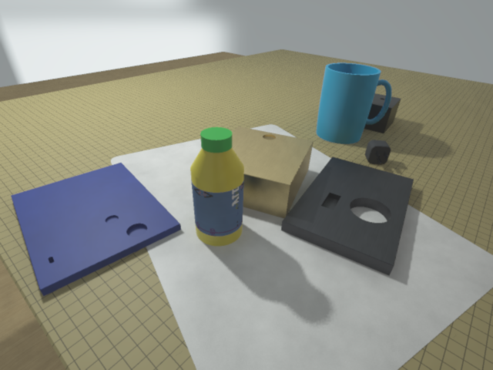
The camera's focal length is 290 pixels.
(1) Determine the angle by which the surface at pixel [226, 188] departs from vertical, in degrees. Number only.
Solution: 0
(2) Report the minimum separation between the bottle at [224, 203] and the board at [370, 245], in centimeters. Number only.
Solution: 5
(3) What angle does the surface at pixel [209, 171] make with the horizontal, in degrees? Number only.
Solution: 60
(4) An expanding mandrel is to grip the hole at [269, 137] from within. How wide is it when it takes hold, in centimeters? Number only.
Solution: 2
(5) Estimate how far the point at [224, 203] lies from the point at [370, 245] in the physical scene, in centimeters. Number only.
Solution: 16
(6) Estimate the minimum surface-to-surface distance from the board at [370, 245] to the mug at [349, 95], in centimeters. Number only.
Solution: 9
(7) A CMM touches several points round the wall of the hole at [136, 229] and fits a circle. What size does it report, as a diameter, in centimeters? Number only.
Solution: 2
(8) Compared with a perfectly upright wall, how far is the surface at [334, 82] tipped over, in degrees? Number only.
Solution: 0
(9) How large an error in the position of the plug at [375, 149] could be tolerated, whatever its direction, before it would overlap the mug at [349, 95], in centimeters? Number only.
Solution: 5
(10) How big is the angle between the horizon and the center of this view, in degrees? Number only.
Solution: 34
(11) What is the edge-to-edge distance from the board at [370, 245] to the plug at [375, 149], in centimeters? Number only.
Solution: 3
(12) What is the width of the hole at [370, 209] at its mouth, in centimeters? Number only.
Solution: 5
